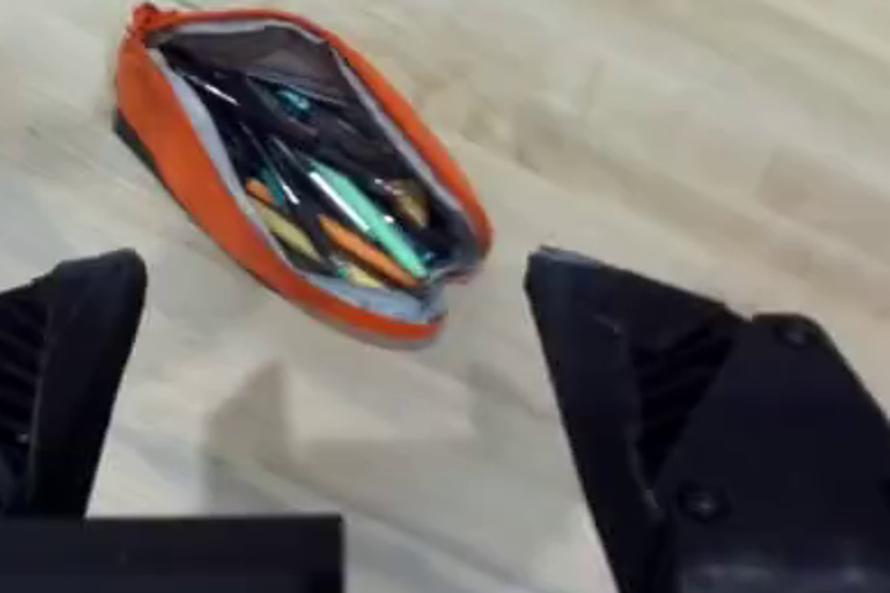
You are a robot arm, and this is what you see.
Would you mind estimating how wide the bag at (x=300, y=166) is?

0.126m

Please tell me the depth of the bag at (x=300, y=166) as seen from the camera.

0.457m

